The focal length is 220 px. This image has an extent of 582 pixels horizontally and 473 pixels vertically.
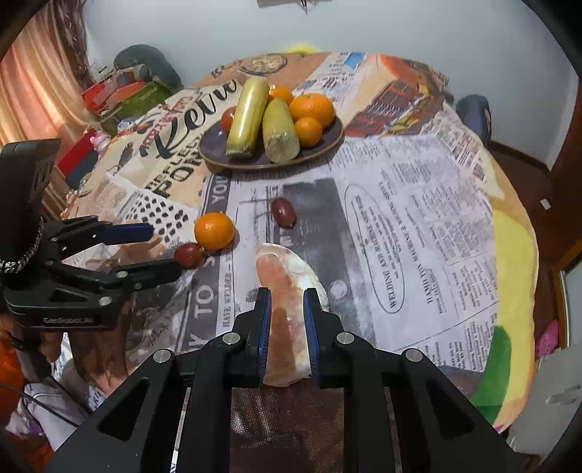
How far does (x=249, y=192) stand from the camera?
226 millimetres

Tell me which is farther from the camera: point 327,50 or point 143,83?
point 143,83

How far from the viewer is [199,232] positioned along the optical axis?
0.174m

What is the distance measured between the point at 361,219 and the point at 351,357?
14.2cm

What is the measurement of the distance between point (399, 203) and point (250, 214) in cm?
14.3

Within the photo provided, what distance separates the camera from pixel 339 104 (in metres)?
0.312

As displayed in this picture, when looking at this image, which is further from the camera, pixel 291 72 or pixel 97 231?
pixel 291 72

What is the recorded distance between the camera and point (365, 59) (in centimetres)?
39.8

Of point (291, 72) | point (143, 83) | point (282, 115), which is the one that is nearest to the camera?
point (282, 115)

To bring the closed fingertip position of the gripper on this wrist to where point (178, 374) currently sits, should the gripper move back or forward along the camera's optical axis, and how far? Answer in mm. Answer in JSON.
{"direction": "back", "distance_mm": 67}

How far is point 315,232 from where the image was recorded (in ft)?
0.626

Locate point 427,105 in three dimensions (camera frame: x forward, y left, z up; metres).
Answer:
(0.301, -0.270, 0.255)

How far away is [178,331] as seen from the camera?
14.6 cm

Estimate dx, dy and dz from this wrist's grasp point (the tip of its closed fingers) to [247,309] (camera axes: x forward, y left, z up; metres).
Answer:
(0.031, 0.028, -0.014)

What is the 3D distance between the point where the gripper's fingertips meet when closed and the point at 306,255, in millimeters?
59

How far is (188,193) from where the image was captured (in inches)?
9.70

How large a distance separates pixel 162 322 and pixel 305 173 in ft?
0.655

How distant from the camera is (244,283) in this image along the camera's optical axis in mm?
172

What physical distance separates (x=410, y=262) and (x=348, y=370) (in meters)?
0.121

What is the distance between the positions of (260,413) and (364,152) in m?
0.270

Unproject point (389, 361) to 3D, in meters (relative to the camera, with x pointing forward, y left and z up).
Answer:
(0.066, -0.038, -0.044)

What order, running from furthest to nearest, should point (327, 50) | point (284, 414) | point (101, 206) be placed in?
point (327, 50), point (101, 206), point (284, 414)

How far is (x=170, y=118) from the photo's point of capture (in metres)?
0.397

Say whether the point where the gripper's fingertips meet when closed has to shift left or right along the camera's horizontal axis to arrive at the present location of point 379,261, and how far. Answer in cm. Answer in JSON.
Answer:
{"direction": "right", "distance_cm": 7.2}

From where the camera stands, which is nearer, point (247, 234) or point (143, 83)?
point (247, 234)

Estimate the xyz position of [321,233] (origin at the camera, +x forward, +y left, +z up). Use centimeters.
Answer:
(18.9, -3.2, 0.6)

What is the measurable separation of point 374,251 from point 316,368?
4.74 inches
